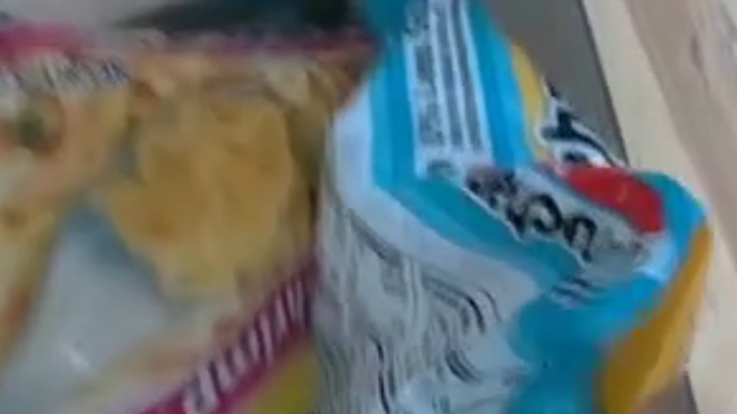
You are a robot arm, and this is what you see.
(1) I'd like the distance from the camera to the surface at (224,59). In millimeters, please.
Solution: about 143 millimeters
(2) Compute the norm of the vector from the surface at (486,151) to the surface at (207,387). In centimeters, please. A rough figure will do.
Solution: about 5 centimeters
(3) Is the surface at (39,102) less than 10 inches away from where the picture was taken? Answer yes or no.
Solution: yes
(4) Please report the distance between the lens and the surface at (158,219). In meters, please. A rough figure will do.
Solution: about 0.12 meters
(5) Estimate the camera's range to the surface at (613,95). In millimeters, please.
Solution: about 238 millimeters
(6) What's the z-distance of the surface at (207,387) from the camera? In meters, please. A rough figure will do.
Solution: about 0.13 meters
